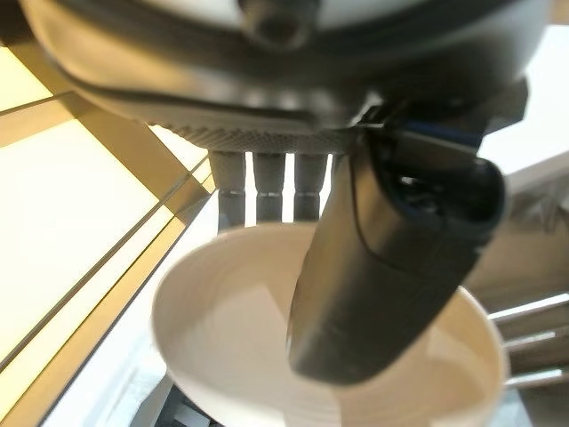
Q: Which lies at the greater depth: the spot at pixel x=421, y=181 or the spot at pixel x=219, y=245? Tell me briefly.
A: Probably the spot at pixel x=219, y=245.
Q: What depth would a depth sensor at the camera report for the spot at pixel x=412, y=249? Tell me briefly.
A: Close to 0.051m.
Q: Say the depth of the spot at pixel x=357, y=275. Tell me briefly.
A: Estimated at 0.063m.
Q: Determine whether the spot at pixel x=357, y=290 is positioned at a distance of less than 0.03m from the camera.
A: No
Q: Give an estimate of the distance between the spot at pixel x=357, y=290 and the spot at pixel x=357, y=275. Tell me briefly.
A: Looks like 0.005m.
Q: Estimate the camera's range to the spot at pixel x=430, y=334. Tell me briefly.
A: Roughly 0.134m from the viewpoint.
